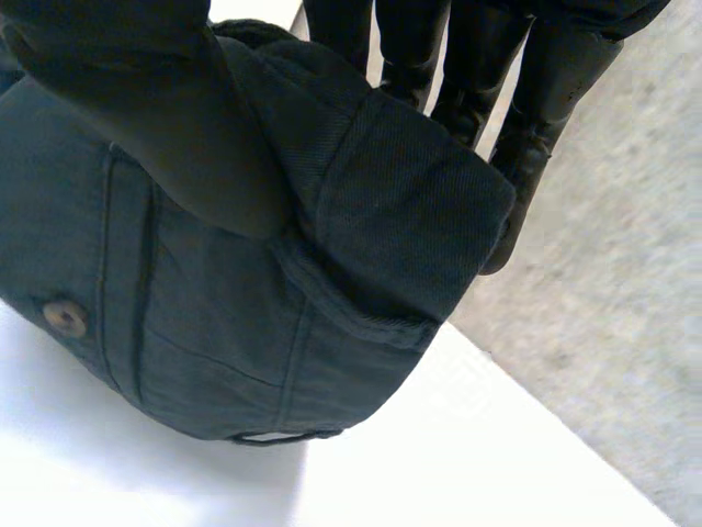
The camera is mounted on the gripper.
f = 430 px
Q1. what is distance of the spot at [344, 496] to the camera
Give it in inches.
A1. Depth: 12.5 in.

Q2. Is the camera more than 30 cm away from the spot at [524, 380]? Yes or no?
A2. Yes.

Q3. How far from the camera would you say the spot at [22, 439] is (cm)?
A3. Roughly 23.3 cm.

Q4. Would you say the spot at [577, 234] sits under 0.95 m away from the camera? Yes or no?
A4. Yes.

